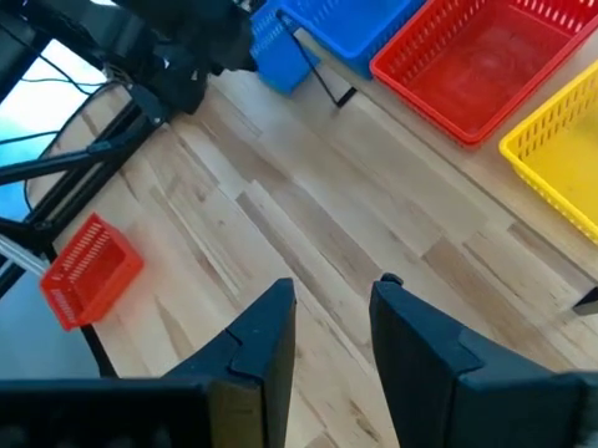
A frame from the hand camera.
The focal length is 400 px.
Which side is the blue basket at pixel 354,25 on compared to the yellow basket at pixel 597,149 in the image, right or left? Left.
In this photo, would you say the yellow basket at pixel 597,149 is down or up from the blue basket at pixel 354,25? Down.
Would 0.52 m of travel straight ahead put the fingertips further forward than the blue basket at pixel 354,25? Yes.
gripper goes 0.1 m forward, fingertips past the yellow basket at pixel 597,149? No.
